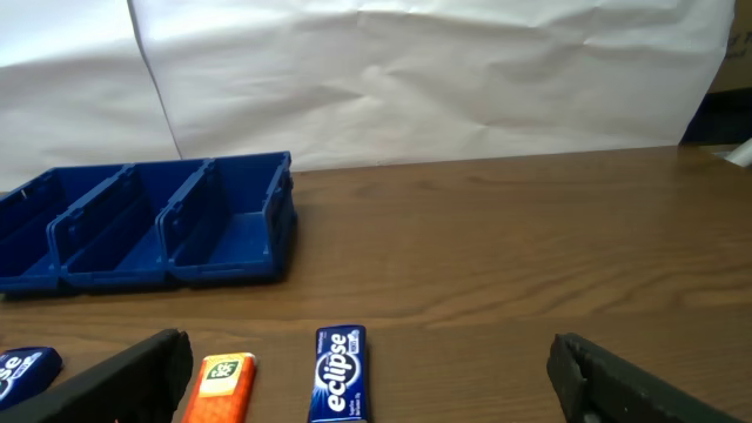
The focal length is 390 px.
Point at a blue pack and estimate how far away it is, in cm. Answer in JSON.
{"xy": [341, 395], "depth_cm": 24.9}
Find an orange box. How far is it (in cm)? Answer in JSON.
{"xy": [217, 405], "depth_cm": 25.4}
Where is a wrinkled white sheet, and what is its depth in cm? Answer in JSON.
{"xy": [356, 82], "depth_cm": 55.2}
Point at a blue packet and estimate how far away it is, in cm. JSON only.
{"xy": [32, 363], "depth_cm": 28.4}
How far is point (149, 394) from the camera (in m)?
0.08
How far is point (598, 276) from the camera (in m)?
0.37
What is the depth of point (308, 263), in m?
0.41
